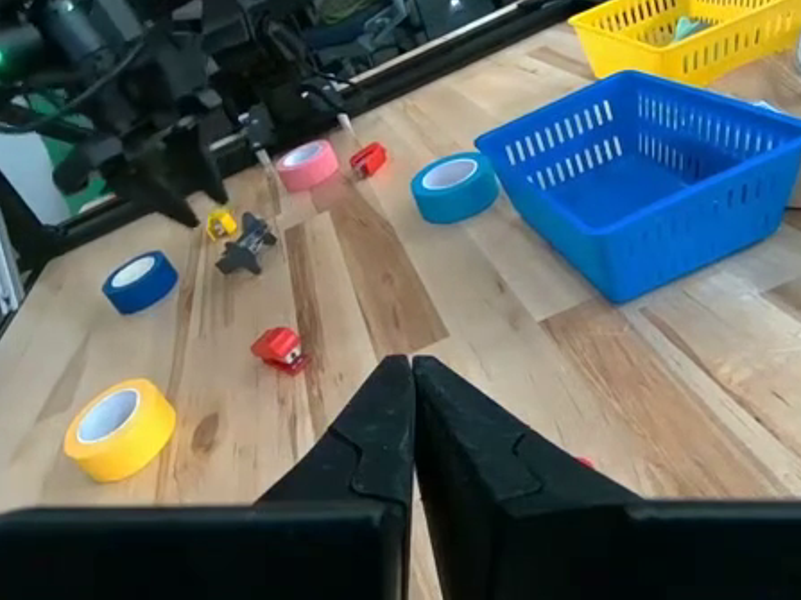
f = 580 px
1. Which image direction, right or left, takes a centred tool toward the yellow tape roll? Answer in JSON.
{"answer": "left"}
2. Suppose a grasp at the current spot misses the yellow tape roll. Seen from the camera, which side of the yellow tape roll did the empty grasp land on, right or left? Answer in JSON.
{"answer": "right"}
